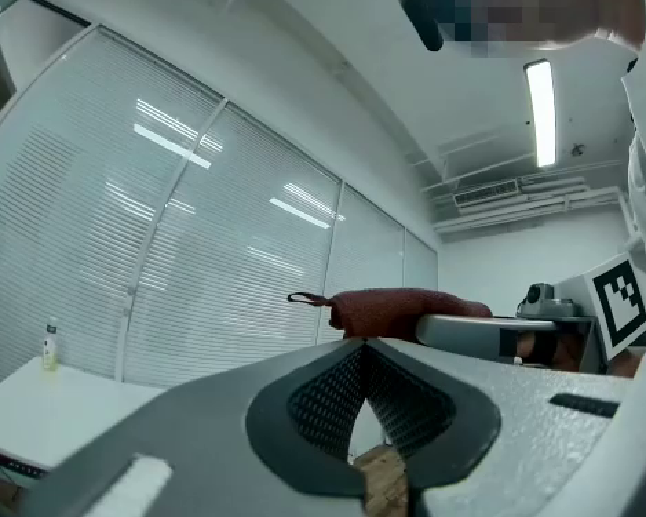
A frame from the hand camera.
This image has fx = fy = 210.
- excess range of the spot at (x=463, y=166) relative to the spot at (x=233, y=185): 1.16 meters.
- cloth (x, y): (x=398, y=310)
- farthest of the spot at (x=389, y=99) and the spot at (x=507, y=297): The spot at (x=507, y=297).
